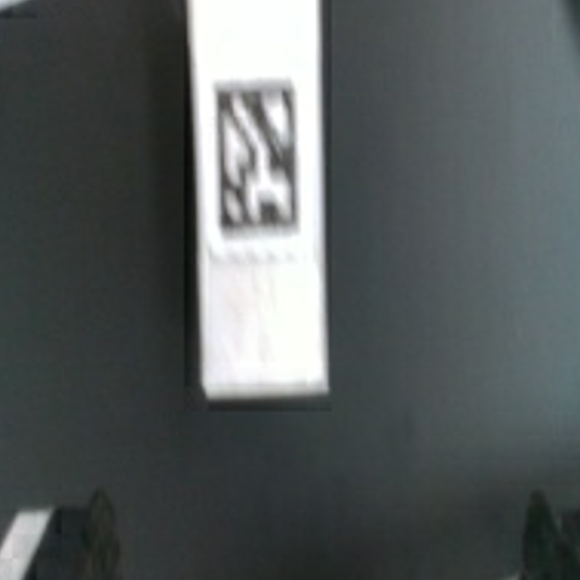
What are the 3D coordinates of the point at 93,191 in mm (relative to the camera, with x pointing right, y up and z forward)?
(-59, 17, 145)

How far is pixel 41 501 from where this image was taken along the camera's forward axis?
149mm

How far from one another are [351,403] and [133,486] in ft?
0.225

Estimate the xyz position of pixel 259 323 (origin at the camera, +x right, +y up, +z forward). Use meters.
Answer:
(-0.007, -0.005, 0.118)

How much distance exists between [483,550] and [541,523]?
0.080 meters

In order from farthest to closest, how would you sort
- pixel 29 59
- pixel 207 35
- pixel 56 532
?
pixel 29 59 → pixel 207 35 → pixel 56 532

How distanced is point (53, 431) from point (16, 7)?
0.072 meters

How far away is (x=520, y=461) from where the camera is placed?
0.151m

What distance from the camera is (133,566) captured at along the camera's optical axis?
5.90 inches

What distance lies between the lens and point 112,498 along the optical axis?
0.149 metres

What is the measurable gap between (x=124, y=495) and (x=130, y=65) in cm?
7.3

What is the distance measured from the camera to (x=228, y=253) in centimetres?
11.7

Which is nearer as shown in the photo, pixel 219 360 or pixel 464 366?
pixel 219 360

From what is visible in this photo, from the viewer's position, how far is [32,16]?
14.2 centimetres

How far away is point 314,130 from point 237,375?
3.8 cm

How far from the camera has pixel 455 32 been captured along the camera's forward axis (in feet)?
0.476

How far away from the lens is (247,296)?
117 mm

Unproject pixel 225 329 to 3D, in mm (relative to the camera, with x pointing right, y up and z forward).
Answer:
(-16, -5, 118)

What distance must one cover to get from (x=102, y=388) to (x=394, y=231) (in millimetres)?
93

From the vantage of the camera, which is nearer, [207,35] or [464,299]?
[207,35]

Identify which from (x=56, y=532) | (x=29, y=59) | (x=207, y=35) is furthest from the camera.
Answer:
(x=29, y=59)

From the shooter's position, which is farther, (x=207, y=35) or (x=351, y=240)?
(x=351, y=240)

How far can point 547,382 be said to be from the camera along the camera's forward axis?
0.150 m
